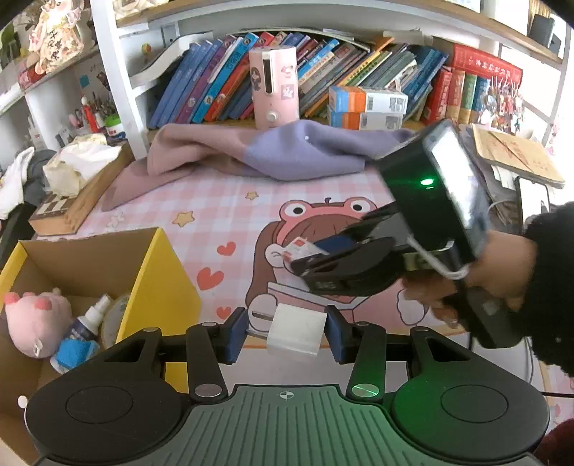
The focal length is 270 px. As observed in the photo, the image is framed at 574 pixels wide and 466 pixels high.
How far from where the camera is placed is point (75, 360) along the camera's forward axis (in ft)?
0.599

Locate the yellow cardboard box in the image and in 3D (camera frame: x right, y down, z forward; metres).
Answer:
(161, 287), at (-0.100, 0.032, 0.195)

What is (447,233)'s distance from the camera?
12.4 cm

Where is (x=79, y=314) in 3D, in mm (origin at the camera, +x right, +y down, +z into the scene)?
(-279, 89, 270)

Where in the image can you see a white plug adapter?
[300,332]

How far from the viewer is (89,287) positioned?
0.260m

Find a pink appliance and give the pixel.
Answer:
[274, 88]

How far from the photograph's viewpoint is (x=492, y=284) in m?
0.134

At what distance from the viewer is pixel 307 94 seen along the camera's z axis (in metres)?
0.478

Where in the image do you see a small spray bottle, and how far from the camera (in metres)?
[90,319], 0.240 metres

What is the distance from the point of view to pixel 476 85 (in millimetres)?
429

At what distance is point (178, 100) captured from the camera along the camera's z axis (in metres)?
0.491

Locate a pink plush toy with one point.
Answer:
[36, 323]

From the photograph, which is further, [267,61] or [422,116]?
[422,116]

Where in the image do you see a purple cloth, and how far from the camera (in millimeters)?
[287, 151], 392 millimeters

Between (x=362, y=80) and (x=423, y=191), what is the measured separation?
45.4cm

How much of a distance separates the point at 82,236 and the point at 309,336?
45.7 cm

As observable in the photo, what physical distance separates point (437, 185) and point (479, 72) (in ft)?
1.880

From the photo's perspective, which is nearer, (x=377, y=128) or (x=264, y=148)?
(x=264, y=148)

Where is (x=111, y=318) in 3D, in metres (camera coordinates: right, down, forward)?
(-0.184, 0.074, 0.228)

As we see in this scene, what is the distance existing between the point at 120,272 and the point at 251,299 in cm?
14.6

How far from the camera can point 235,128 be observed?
42.1 cm

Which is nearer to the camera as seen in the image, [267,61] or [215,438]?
[215,438]
